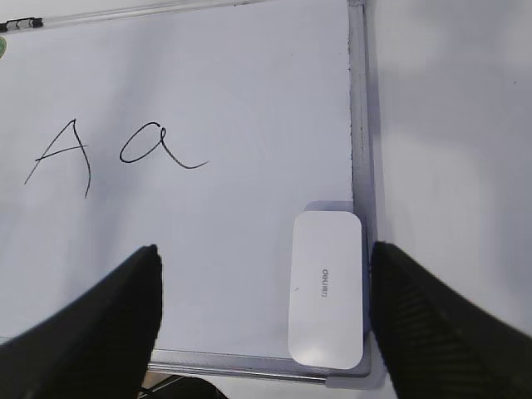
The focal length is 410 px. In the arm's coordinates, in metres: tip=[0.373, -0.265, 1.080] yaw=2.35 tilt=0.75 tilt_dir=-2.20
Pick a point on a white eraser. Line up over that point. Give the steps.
White eraser: at (327, 287)
Going straight down, the gripper lands at: (301, 299)
Error right in the picture ≈ 0.022 m
Error up in the picture ≈ 0.009 m
Picture right, in the arm's axes = (cos(yaw), sin(yaw)) = (cos(2.35), sin(2.35)) = (-0.703, 0.711)
Picture up, in the arm's axes = (-sin(yaw), cos(yaw)) = (-0.711, -0.703)
Move = error right * picture right + error up * picture up = 0.022 * (-0.703, 0.711) + 0.009 * (-0.711, -0.703) = (-0.022, 0.009) m
Target = tip + move = (0.373, -0.265) + (-0.022, 0.009) = (0.351, -0.256) m
Distance to move = sqrt((-0.022)^2 + 0.009^2) = 0.024 m
Already lined up (within 0.02 m)? 0.024 >= 0.02, so no
